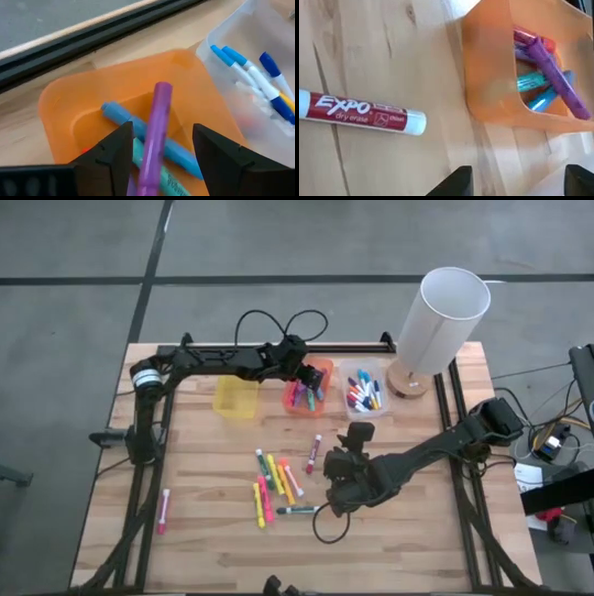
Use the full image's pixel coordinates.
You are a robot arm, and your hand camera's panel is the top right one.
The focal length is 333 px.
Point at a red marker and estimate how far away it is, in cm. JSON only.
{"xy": [322, 107], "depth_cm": 19.7}
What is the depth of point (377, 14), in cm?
25.7
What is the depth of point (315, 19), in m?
0.221
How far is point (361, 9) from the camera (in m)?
0.248
